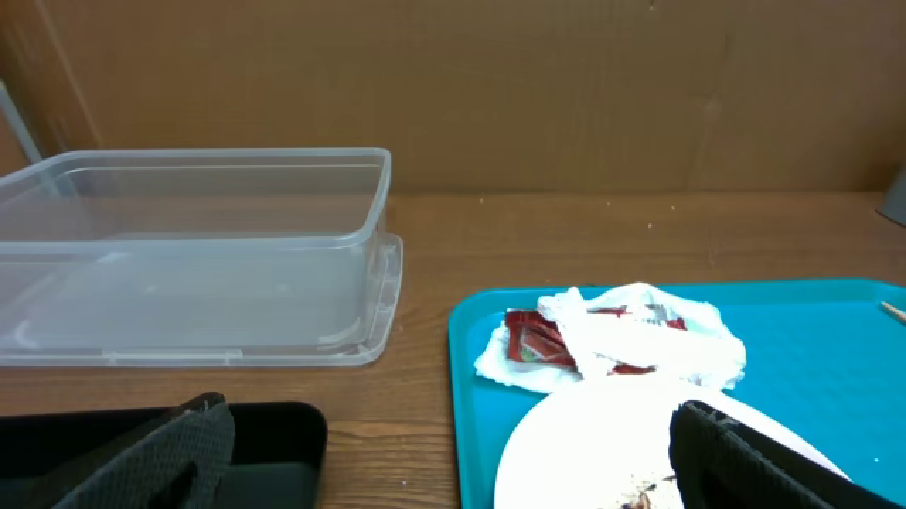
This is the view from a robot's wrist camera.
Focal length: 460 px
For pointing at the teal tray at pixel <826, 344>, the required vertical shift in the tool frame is down.
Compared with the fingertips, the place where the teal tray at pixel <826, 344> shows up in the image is higher.
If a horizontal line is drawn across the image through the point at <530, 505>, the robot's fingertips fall above it.
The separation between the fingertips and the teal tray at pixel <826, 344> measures 39 centimeters.
